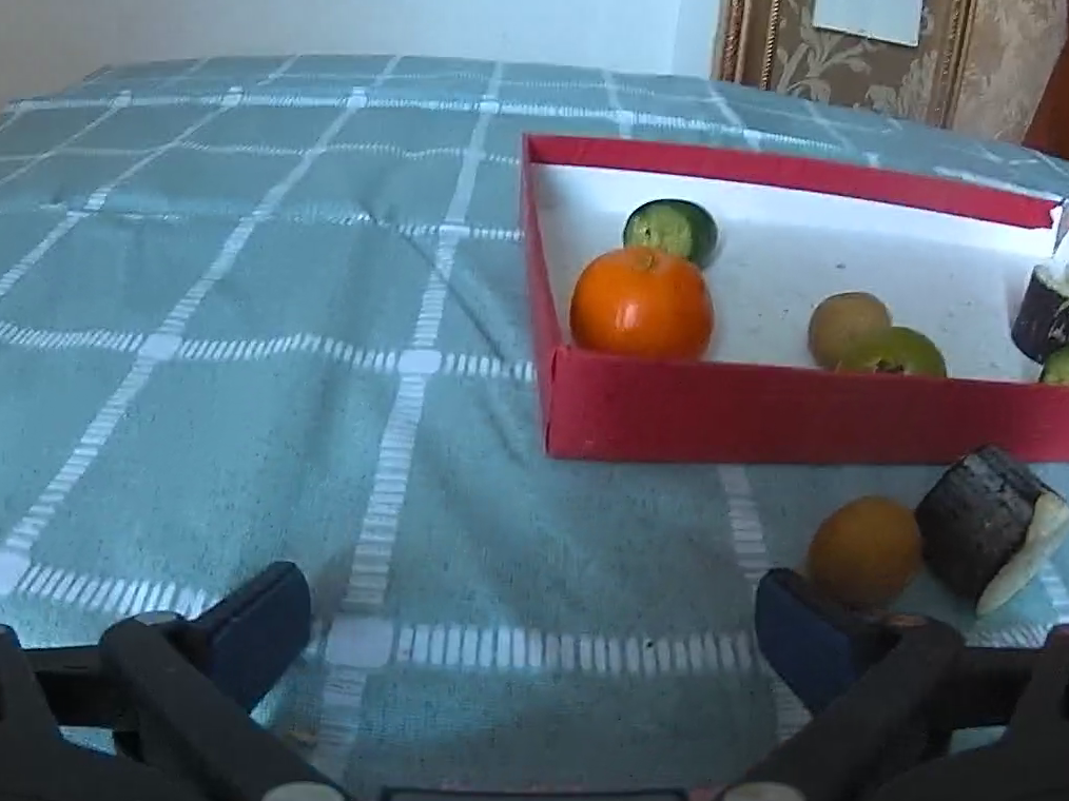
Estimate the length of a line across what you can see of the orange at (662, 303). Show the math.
Real size ≈ 4.1 cm
Edges: (572, 293), (713, 310)
Apparent size = √((713 - 572)² + (310 - 293)²) = 142 px
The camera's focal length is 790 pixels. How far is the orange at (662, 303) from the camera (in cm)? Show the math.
Distance from the camera = focal length · real size / apparent size = 790 · 4.1 / 142 = 22.8 cm
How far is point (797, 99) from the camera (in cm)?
63.6
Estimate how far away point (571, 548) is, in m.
0.181
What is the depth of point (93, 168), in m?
0.369
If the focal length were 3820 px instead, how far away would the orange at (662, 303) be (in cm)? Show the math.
Distance from the camera = focal length · real size / apparent size = 3820 · 4.1 / 142 = 110.3 cm
